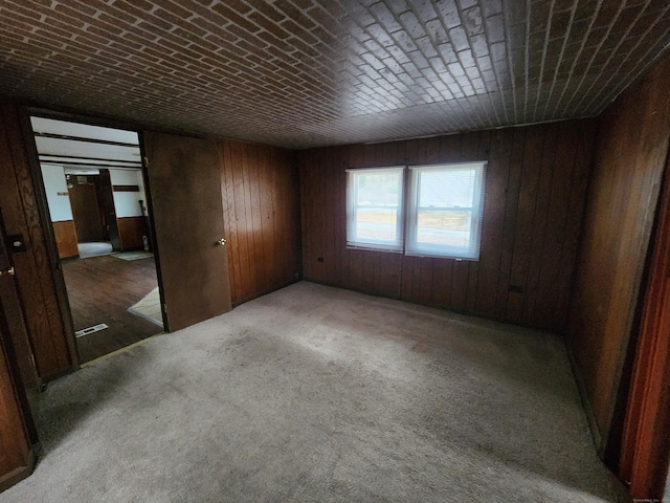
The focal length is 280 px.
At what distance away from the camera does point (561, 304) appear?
3.06 metres

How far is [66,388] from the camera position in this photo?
229 centimetres

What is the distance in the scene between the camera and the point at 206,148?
11.1 feet

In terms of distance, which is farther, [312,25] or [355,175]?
[355,175]

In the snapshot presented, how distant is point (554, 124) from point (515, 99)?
1070mm

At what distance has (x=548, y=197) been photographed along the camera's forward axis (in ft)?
9.91

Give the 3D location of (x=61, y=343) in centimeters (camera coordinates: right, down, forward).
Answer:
(-243, 81, 246)

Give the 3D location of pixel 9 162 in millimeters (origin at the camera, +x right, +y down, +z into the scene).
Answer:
(-2476, -674, 2109)

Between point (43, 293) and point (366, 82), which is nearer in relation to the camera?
point (366, 82)

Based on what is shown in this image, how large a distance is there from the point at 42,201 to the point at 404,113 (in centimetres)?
324

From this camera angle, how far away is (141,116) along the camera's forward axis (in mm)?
2627

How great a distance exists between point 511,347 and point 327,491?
7.71 feet

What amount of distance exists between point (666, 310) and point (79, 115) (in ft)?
13.8

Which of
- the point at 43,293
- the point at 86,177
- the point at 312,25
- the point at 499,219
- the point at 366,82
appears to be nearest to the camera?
the point at 312,25

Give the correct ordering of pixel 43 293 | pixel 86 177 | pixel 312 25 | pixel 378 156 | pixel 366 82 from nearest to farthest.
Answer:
1. pixel 312 25
2. pixel 366 82
3. pixel 43 293
4. pixel 378 156
5. pixel 86 177

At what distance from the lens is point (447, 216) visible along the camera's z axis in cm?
361

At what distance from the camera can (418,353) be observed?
2.76 m

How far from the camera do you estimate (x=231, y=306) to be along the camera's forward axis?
391cm

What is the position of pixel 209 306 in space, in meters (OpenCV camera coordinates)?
(-1.62, 0.71, 3.59)

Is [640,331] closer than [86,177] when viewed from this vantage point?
Yes

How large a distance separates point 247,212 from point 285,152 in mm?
1263

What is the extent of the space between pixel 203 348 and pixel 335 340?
1387 mm

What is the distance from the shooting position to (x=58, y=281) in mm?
2395
